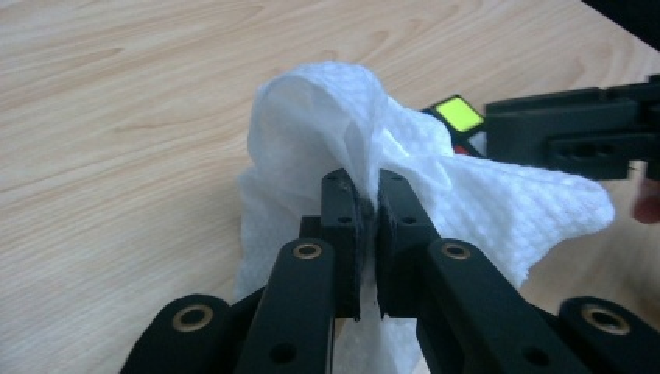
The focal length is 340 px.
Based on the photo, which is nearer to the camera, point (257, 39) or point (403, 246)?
point (403, 246)

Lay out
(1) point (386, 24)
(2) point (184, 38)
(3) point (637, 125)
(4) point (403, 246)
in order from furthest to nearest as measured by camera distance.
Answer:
(1) point (386, 24), (2) point (184, 38), (3) point (637, 125), (4) point (403, 246)

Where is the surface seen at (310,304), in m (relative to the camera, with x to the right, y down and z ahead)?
(-0.003, 0.019, 0.054)

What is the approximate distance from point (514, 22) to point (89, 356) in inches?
14.04

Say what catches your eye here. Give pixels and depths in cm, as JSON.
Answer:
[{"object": "crumpled white tissue", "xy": [312, 133], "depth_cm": 8.8}, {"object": "cube", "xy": [459, 114], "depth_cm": 13.4}]

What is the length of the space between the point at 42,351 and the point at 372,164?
5.33 inches

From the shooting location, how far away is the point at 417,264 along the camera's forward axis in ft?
0.239

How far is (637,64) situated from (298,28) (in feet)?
0.938

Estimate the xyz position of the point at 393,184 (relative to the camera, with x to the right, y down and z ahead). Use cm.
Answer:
(1.6, -0.1, 8.7)

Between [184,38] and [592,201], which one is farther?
[184,38]

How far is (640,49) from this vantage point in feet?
0.977

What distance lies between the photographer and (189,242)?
14.8 centimetres

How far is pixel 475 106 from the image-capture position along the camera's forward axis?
0.223m

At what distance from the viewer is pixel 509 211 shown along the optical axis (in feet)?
0.292

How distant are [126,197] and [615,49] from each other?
0.387m

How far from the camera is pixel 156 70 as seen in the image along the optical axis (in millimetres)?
195

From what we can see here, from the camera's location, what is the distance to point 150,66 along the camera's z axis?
196 mm

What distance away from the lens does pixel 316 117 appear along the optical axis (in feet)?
0.275
